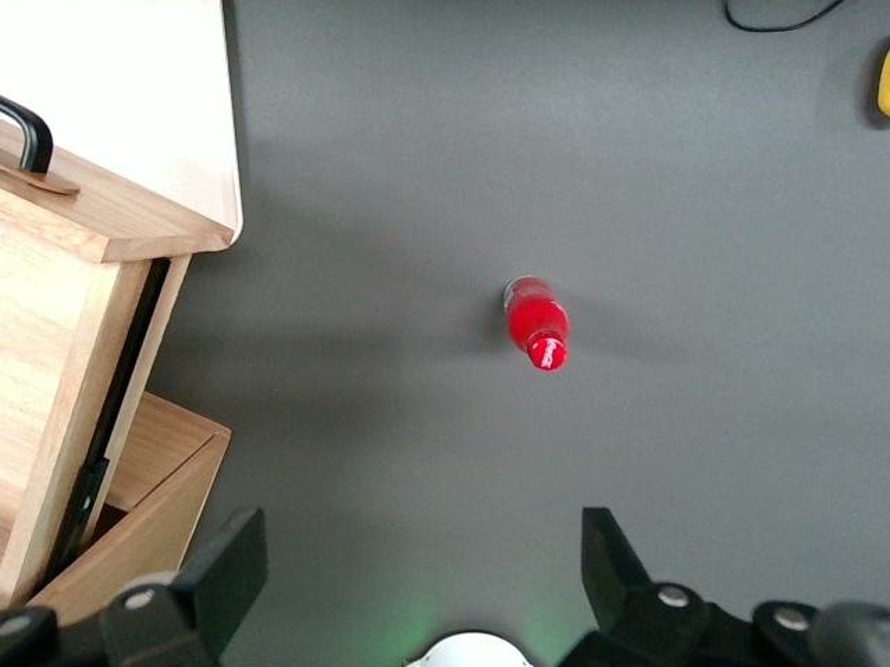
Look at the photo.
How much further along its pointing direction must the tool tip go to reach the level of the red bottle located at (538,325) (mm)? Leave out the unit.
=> 276
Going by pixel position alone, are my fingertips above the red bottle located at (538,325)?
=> no
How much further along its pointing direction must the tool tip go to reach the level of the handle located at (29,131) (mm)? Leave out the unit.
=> 160
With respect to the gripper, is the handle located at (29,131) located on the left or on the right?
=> left
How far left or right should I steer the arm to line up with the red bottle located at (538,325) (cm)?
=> right by 7.7
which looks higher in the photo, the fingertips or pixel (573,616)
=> the fingertips
